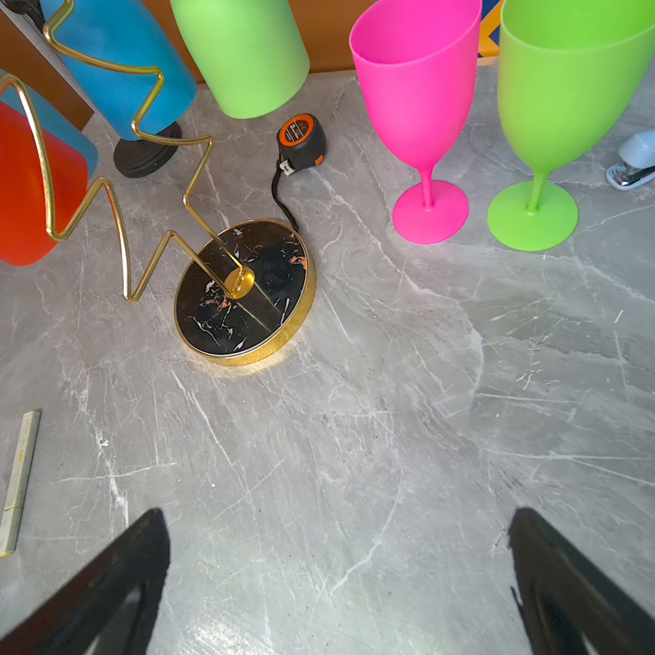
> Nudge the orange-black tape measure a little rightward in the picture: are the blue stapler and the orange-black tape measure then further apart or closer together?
closer together
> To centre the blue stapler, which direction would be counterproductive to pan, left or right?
left
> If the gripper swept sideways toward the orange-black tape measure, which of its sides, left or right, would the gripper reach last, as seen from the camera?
left
